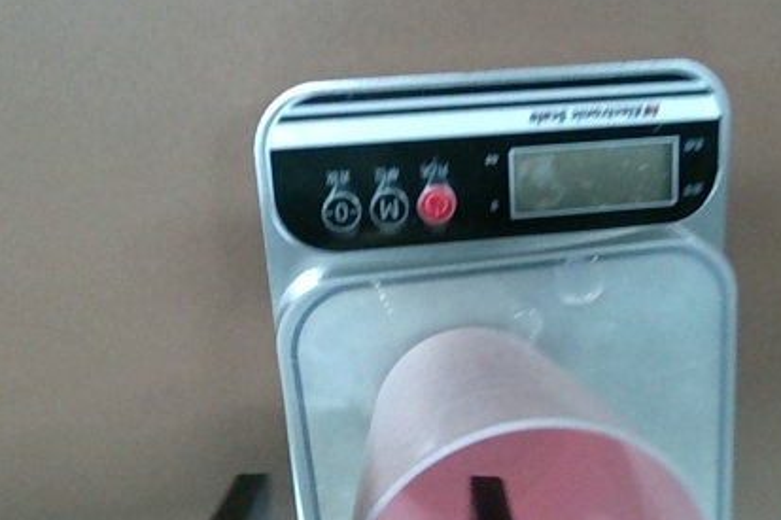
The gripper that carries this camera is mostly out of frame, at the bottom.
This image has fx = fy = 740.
the pink cup at x=473, y=403 vertical alignment error from the gripper axis, hand camera: 2.5 centimetres up
Gripper-view vertical move to the scale at x=541, y=205: up
hand lateral shift for the pink cup at x=473, y=403: 2.4 centimetres to the right
hand lateral shift for the scale at x=541, y=205: 4.7 centimetres to the right
gripper advance to level with the pink cup at x=473, y=403: 0.5 centimetres
end effector to the scale at x=541, y=205 axial: 5.5 centimetres
